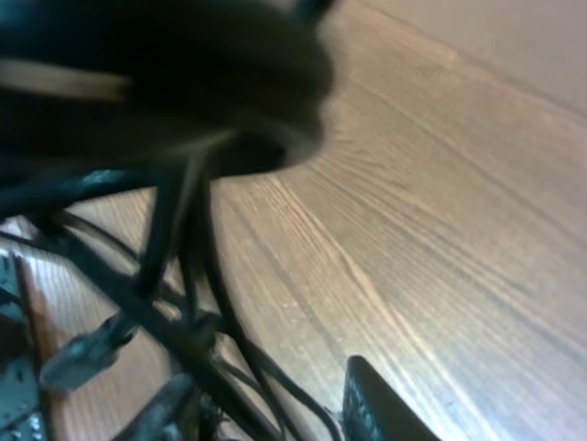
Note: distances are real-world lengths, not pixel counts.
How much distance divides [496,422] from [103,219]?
546mm

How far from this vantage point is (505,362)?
0.40 meters

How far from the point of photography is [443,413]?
0.38 m

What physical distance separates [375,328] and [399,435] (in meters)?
0.39

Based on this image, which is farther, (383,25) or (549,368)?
(383,25)

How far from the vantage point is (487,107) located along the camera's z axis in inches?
23.91

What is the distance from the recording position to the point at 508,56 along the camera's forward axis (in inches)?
24.49

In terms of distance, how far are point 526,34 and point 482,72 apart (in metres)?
0.08

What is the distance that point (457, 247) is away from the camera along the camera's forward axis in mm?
481

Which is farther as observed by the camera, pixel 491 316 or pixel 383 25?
pixel 383 25

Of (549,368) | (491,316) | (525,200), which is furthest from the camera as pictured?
(525,200)

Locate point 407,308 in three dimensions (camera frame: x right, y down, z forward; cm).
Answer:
(12.0, 9.4, 44.9)

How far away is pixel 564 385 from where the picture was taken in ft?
1.25

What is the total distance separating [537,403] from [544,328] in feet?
0.24

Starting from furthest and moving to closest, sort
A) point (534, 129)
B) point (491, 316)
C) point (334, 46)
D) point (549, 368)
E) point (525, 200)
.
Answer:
point (334, 46)
point (534, 129)
point (525, 200)
point (491, 316)
point (549, 368)

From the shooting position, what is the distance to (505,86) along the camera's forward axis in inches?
24.69

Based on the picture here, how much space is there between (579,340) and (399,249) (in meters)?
0.19

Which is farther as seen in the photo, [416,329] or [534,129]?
[534,129]

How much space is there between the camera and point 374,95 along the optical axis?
2.185 feet

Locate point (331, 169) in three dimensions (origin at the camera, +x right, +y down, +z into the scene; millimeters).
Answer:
(53, -70, 588)

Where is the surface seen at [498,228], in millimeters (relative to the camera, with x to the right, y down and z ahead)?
(235, 9, 487)

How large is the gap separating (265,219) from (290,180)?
0.07 meters

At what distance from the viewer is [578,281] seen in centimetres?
43.3
